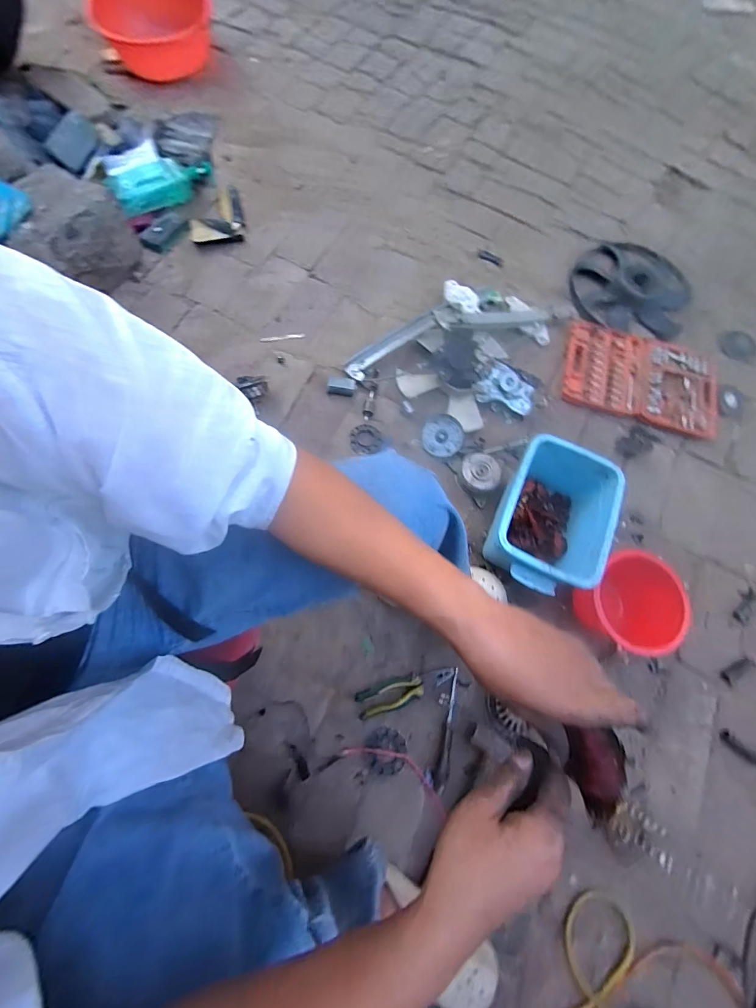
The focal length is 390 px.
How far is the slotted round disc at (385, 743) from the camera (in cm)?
71.2
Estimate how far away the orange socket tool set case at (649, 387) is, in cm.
97.7
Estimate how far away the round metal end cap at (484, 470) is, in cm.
86.4
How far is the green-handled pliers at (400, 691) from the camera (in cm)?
74.0
